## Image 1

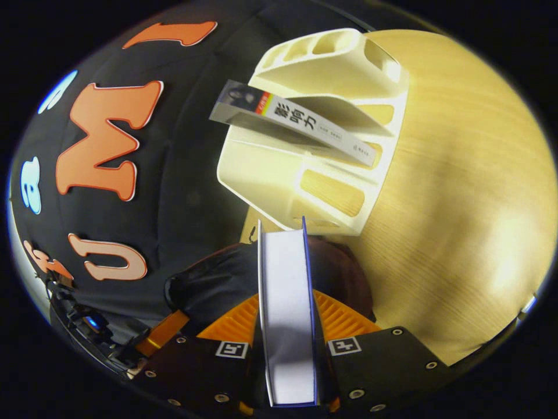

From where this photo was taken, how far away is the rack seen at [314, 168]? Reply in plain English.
The rack seen at [314, 168] appears at a camera distance of 368 millimetres.
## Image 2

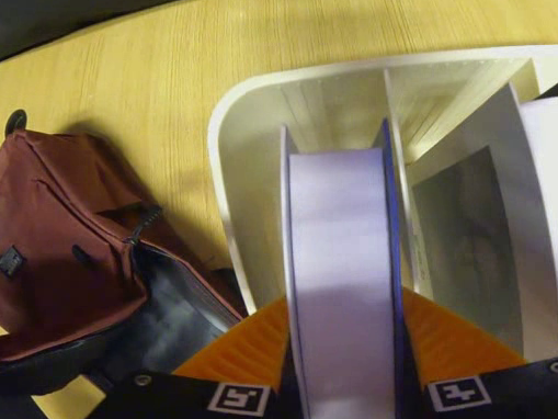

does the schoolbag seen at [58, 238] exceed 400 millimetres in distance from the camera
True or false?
false
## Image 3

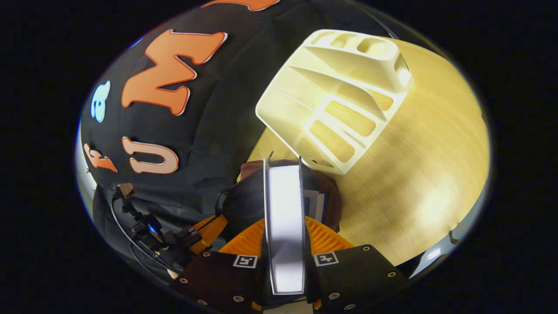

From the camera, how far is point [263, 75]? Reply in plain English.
Measured from the camera, point [263, 75] is 407 millimetres away.
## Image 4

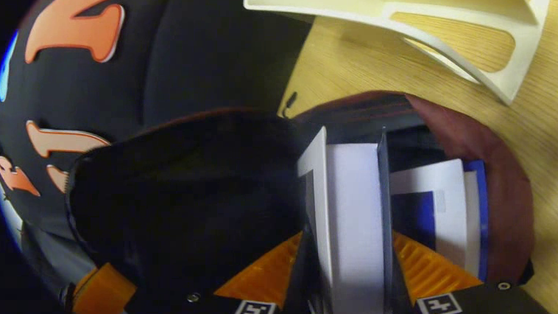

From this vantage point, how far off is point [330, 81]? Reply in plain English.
Measured from the camera, point [330, 81] is 358 millimetres away.
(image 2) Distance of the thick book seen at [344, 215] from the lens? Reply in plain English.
Along the camera's viewing axis, the thick book seen at [344, 215] is 128 millimetres out.
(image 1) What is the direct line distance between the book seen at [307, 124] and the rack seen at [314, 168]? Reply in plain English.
The 3D distance between the book seen at [307, 124] and the rack seen at [314, 168] comes to 185 millimetres.
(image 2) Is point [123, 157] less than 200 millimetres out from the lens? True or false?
false
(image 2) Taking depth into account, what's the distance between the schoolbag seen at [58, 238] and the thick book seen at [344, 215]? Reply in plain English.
The schoolbag seen at [58, 238] and the thick book seen at [344, 215] sit about 274 millimetres from each other.
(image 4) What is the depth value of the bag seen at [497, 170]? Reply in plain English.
The camera depth at the bag seen at [497, 170] is 105 millimetres.
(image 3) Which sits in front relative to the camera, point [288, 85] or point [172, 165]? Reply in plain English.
From the camera's viewpoint, the closer of point [288, 85] and point [172, 165] is point [288, 85].
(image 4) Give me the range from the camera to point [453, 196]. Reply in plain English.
Seen from the camera, point [453, 196] lies at a depth of 111 millimetres.
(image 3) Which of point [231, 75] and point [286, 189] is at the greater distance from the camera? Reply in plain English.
Between point [286, 189] and point [231, 75], the one that lies farther from the camera is point [231, 75].
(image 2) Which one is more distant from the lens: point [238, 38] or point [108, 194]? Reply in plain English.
When point [238, 38] and point [108, 194] are compared by camera distance, the farther is point [238, 38].
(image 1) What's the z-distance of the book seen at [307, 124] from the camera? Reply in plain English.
The camera's distance to the book seen at [307, 124] comes out to 188 millimetres.
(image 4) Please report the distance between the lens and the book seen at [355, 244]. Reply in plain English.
The camera's distance to the book seen at [355, 244] comes out to 102 millimetres.
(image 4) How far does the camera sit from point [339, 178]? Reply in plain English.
The camera is separated from point [339, 178] by 110 millimetres.
